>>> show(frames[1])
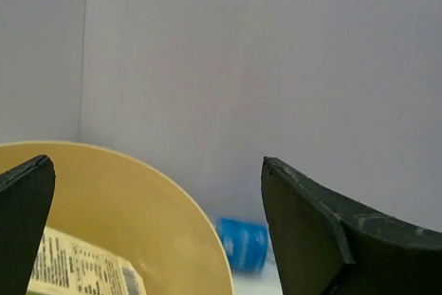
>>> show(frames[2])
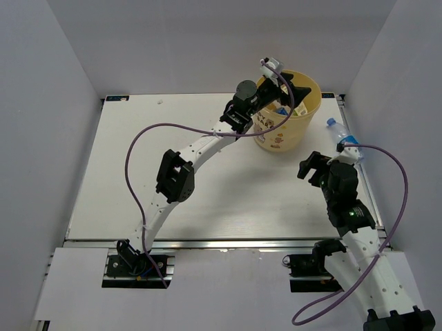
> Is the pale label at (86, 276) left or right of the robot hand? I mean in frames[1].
Left for the pale label at (86, 276).
